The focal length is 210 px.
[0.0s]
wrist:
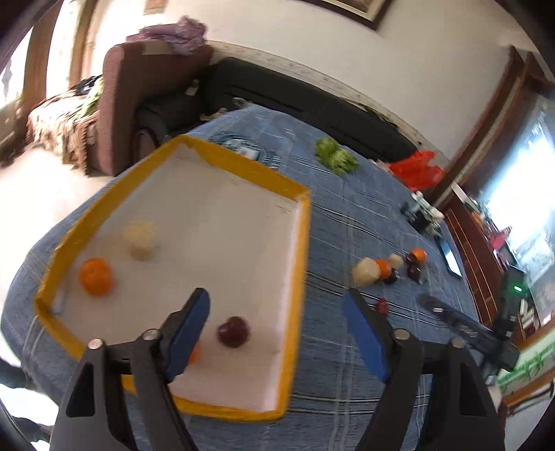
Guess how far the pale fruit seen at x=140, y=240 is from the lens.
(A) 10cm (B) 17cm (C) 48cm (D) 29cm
(B) 17cm
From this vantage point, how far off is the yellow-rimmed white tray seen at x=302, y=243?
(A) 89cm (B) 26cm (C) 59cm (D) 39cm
(B) 26cm
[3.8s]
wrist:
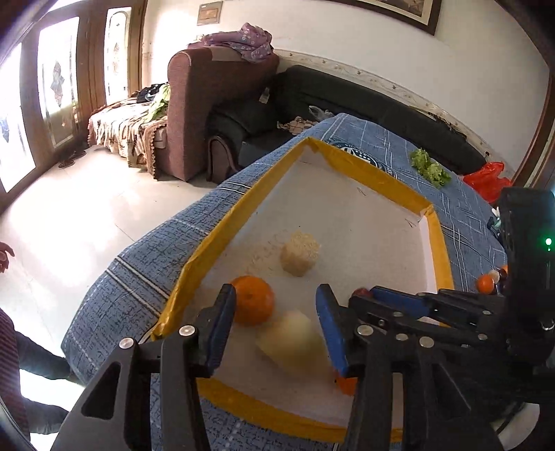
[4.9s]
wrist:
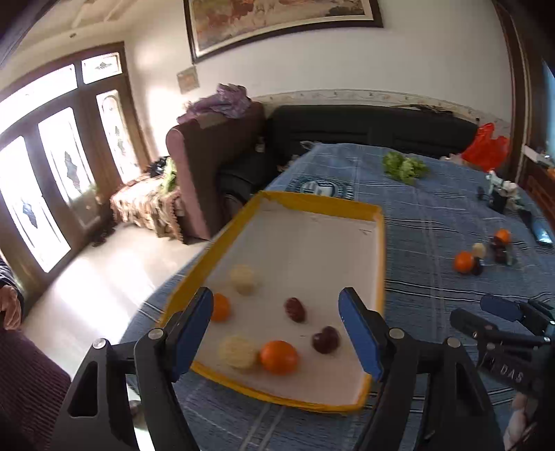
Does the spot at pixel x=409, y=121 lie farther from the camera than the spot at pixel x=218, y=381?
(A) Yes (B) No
(A) Yes
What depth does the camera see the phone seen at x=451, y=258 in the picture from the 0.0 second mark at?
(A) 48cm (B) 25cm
(A) 48cm
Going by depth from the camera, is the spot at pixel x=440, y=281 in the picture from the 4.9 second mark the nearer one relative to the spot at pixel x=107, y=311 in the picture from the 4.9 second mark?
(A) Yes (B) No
(A) Yes
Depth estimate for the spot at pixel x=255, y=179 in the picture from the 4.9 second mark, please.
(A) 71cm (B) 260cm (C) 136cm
(C) 136cm
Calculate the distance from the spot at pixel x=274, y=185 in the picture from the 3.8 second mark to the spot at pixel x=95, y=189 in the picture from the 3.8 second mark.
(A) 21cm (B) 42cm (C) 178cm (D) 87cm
(C) 178cm
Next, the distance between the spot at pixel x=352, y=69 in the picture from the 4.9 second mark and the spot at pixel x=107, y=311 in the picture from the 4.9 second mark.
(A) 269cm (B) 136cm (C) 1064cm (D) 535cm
(A) 269cm
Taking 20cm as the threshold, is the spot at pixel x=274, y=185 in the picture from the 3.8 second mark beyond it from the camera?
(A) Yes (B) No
(A) Yes
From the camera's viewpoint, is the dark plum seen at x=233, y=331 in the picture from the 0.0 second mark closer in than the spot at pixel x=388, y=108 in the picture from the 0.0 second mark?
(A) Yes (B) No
(A) Yes
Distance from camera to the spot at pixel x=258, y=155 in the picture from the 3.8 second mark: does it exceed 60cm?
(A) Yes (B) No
(A) Yes
